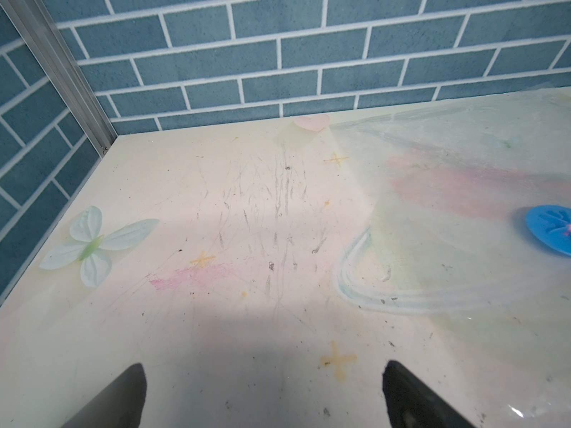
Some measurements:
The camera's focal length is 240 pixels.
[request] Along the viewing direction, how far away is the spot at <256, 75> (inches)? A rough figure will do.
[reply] Approx. 14 in.
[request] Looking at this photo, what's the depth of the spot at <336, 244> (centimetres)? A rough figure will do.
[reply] Approx. 22 cm.
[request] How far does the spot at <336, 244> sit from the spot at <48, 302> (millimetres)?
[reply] Approx. 257 mm.
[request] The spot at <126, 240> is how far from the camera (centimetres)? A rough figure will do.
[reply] Approx. 23 cm.
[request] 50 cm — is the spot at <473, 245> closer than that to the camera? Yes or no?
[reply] Yes.
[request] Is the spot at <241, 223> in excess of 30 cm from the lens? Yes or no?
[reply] No.
